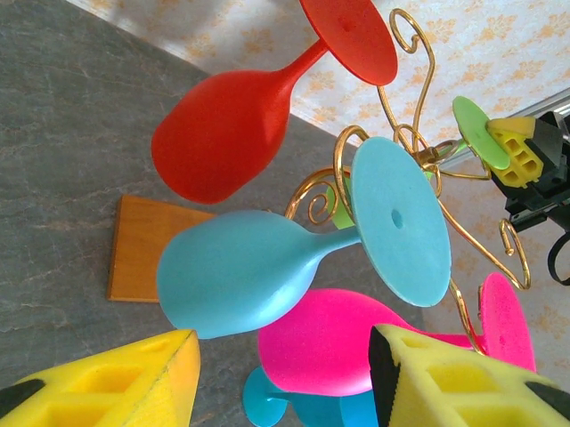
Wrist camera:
Q: Can you tell me which is farther away, the point at (558, 123) or the point at (358, 55)?
A: The point at (558, 123)
Q: For the point at (548, 293) and the point at (17, 111), which is farther from the camera?
A: The point at (548, 293)
Q: Say the depth of the point at (400, 223).
A: Around 0.155 m
Q: Guess how far the point at (138, 36) is from the lens.
A: Around 0.521 m
Q: I'd like the distance from the camera to the point at (39, 354).
A: Around 0.326 m
